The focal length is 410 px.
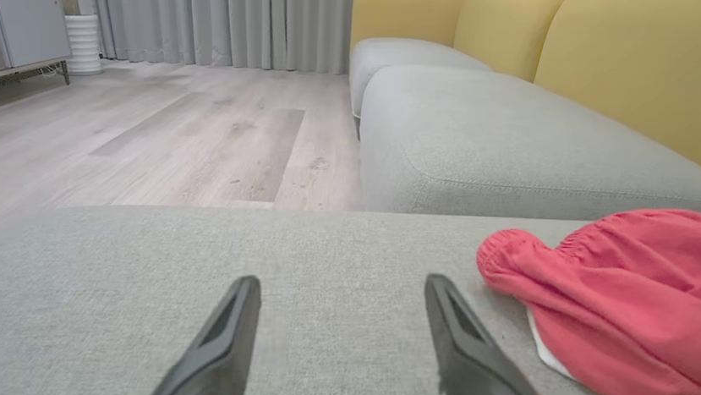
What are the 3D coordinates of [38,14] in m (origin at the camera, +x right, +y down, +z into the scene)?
(-1.631, -0.958, 2.205)

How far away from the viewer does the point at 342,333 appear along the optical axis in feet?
0.728

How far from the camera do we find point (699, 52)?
0.842m

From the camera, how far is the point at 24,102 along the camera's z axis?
2.095 metres

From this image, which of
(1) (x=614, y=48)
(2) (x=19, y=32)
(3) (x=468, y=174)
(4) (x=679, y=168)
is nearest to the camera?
(3) (x=468, y=174)

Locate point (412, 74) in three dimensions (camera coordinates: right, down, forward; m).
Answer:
(0.181, -0.357, 1.281)

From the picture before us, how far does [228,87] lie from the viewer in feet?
8.958

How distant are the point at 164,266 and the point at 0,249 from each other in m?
0.146

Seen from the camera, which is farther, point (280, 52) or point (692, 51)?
point (280, 52)

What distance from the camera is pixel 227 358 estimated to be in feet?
0.238

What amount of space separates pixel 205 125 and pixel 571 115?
1.515 m

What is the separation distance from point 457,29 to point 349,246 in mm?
2604

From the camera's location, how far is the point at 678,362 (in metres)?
0.175

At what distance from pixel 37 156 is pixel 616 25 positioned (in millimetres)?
1852

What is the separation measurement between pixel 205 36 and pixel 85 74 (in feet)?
3.256

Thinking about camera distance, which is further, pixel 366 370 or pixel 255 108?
pixel 255 108

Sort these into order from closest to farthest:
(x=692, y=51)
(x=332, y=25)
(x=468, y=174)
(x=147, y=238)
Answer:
(x=147, y=238) → (x=468, y=174) → (x=692, y=51) → (x=332, y=25)

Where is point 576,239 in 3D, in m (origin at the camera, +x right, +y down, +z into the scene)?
(0.153, 0.029, 0.281)

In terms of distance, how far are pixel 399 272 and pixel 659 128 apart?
2.996 feet

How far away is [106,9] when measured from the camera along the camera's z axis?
10.913ft

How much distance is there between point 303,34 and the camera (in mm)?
3467

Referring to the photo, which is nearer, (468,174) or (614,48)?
(468,174)

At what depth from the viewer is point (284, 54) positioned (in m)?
3.521
